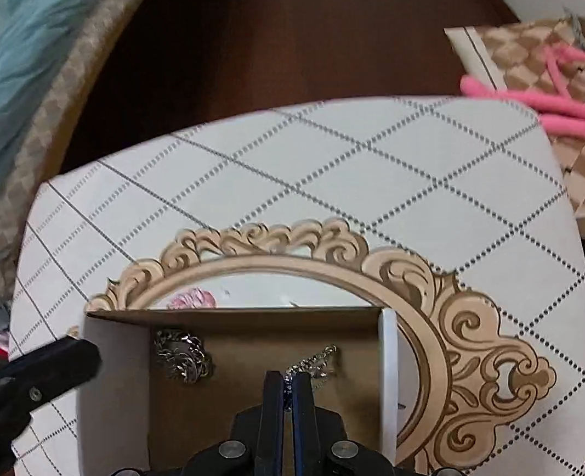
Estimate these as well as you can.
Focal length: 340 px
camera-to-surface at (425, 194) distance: 22.3 cm
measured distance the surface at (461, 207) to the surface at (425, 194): 2.7 cm
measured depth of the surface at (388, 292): 20.7 cm
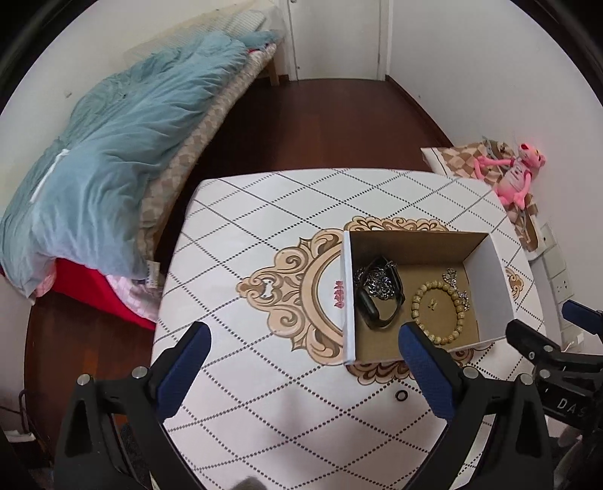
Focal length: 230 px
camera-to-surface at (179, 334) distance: 24.8 cm
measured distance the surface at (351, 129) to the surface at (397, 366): 133.4 cm
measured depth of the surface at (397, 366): 21.4 cm
